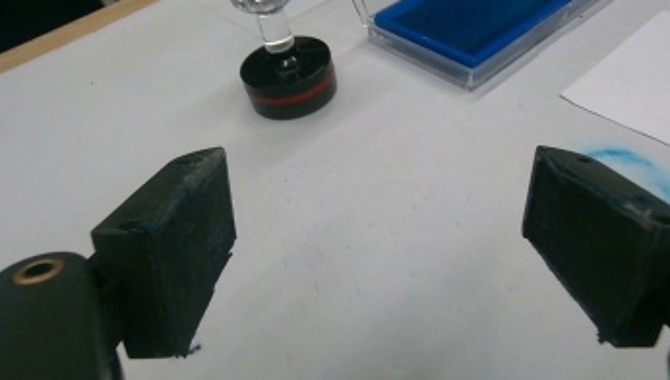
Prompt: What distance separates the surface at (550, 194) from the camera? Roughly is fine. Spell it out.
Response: four inches

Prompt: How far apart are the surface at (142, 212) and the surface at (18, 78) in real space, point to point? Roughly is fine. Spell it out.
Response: thirteen inches

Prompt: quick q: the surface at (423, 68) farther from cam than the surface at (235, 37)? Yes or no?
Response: no

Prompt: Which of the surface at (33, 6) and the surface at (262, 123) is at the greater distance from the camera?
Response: the surface at (33, 6)

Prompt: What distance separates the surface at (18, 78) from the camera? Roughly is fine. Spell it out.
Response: thirteen inches

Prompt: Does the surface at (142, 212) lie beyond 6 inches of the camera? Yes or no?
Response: no

